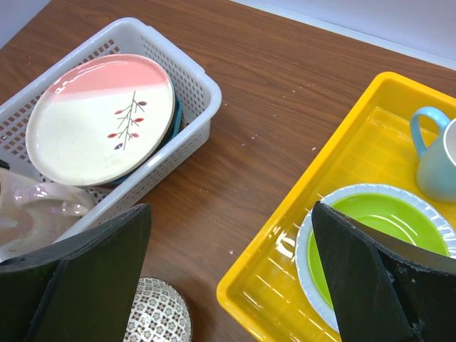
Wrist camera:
Is the pale blue mug located at column 436, row 172 beyond a 60 centimetres straight-line reach from the fingertips of the gripper? Nope
If the gripper stays put, does the pink-and-cream plate located at column 102, row 119 need to shift left to align with it? Nope
Does a forward translation of 10 centimetres leave the gripper's fingertips short of the point level with the pink-and-cream plate located at column 102, row 119? Yep
which way does the pale blue mug located at column 436, row 172 move in the image to get to the pink-and-cream plate located at column 102, row 119, up or down? Up
